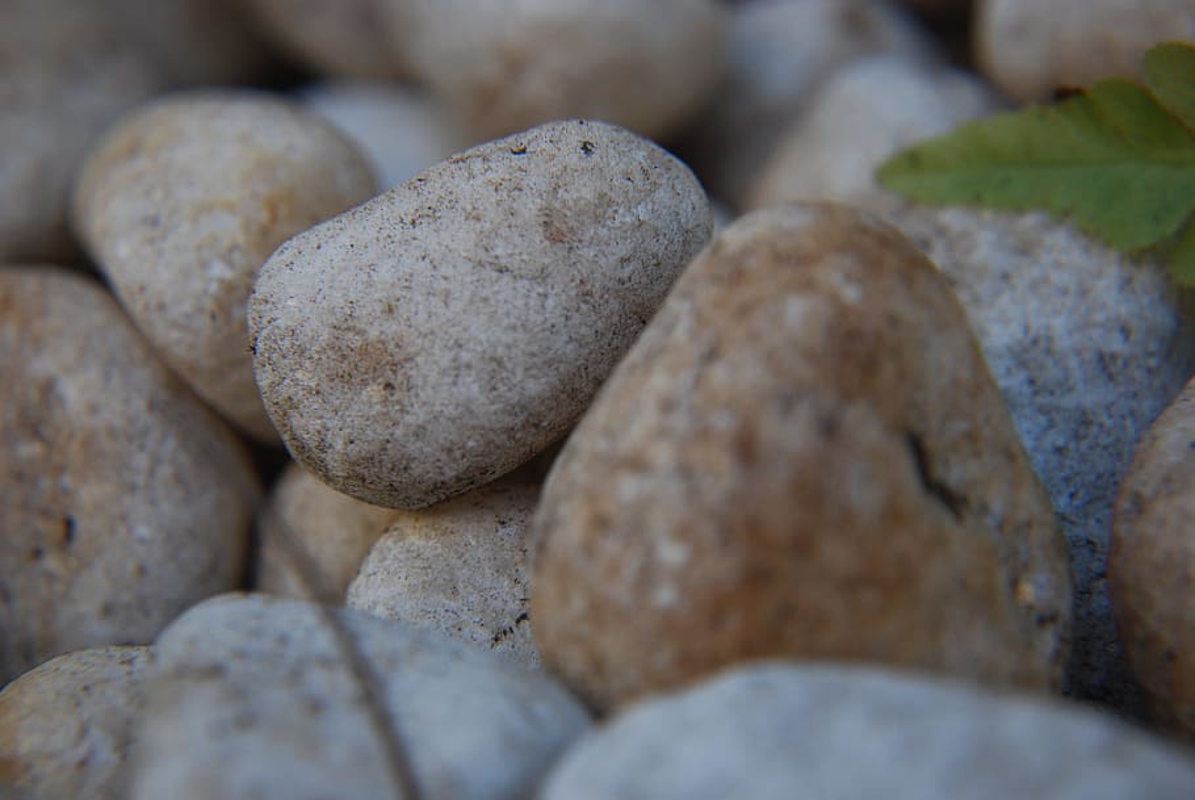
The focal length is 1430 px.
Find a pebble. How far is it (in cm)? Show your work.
Pixel: (799, 481)
Endpoints: (535, 528), (1015, 438)
Size in pixels = √((1015 - 535)² + (528 - 438)²) = 488 px
Physical size ≈ 3.8 cm
Depth = focal length × physical size / size in pixels = 1430 × 3.8 / 488 = 11.1 cm
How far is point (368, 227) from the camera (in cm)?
13.3
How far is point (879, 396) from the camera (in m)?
0.11
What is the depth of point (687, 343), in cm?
11.3
